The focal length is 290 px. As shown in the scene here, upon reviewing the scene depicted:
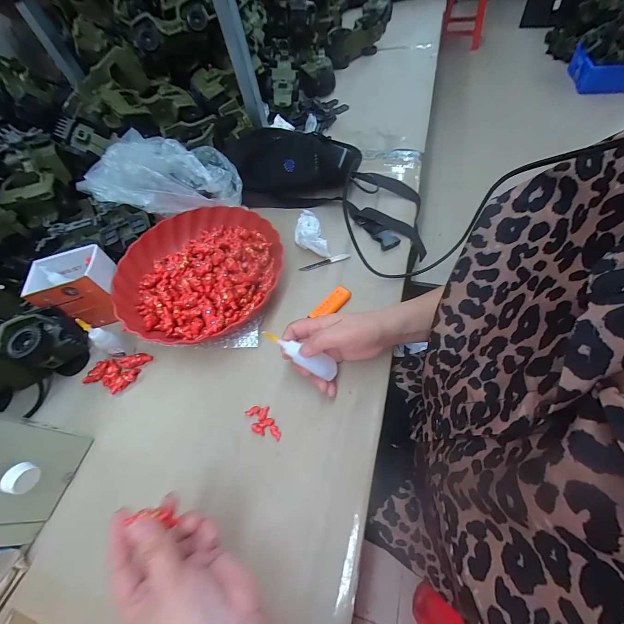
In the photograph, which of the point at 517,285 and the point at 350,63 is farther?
the point at 350,63

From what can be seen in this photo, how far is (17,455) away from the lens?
0.287m

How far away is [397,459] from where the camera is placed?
42.2 cm

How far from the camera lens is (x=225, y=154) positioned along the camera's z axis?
51.4 cm

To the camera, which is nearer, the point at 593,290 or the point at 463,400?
the point at 593,290

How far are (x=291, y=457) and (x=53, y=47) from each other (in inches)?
40.26

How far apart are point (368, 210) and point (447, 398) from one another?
35.1 centimetres

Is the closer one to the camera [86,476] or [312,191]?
[86,476]

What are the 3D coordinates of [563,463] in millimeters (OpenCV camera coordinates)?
(123, 74, 143)

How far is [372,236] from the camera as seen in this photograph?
479mm

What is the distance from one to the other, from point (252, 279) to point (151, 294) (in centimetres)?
16.9

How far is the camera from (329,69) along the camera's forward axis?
0.798m

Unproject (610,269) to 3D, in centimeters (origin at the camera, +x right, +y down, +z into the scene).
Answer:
(15.8, -2.3, 15.4)

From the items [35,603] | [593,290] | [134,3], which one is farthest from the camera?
[134,3]

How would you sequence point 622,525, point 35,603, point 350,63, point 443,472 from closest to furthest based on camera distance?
point 622,525
point 443,472
point 35,603
point 350,63

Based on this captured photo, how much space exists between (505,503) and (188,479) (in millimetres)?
292

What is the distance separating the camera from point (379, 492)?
0.404m

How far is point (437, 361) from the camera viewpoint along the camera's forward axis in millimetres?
284

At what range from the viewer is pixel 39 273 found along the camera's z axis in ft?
1.315

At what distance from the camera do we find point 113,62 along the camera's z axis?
0.593 metres

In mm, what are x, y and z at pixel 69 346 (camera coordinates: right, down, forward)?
(-326, 47, 393)

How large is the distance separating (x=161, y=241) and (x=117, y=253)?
68 mm

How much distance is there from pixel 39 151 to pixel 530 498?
79.6 centimetres
